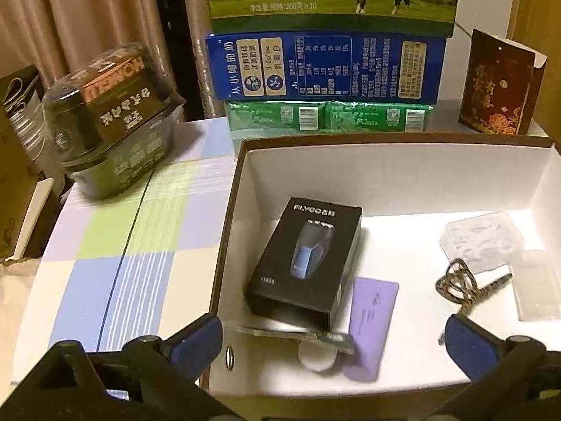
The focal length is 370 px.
Operator: What does the purple card seen at (x=371, y=322) measure across?
A. 0.036 metres
B. 0.061 metres
Robot: A
Operator: Can you tell me whether the dark red gift bag seen at (x=498, y=83) or the wrapped dark package seen at (x=115, y=110) is closer to the camera?
A. the dark red gift bag
B. the wrapped dark package
Robot: B
Operator: depth from camera for the black shaver carton seen at (x=304, y=262)
A. 0.344 metres
B. 0.655 metres
Robot: A
Operator: How far from the open white-lined box seen at (x=391, y=147) is the black shaver carton seen at (x=304, y=262)?
A. 0.277 metres
B. 0.144 metres
Robot: B
Operator: What depth would a depth sensor at the camera report for the checked tablecloth seen at (x=132, y=255)?
A. 0.406 metres
B. 1.878 metres
C. 0.873 metres
Robot: A
